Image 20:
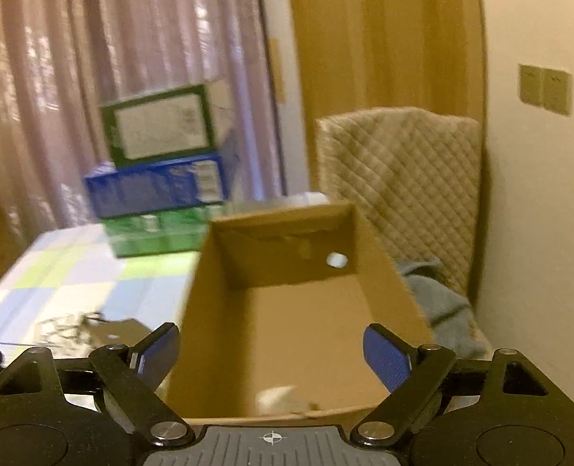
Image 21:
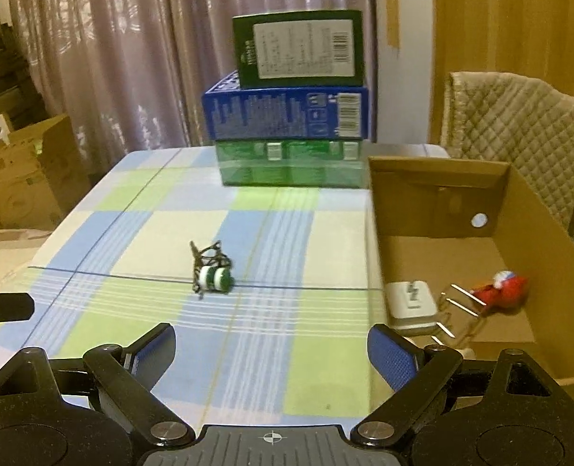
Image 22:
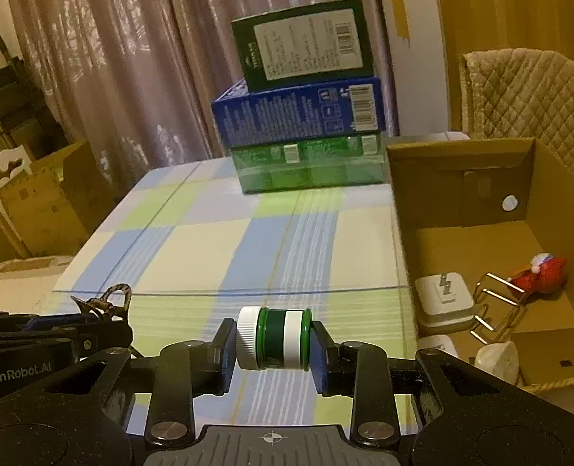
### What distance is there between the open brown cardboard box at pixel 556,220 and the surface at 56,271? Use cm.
142.8

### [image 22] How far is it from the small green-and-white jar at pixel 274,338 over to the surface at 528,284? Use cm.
32.2

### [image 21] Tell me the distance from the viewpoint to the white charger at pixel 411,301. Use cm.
36.9

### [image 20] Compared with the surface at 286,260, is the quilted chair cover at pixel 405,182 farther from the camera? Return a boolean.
true

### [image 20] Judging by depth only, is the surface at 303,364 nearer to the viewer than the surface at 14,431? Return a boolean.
false

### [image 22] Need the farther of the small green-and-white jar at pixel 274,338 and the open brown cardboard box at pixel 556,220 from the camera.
open brown cardboard box

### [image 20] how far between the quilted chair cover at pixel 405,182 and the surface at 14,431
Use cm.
84.8

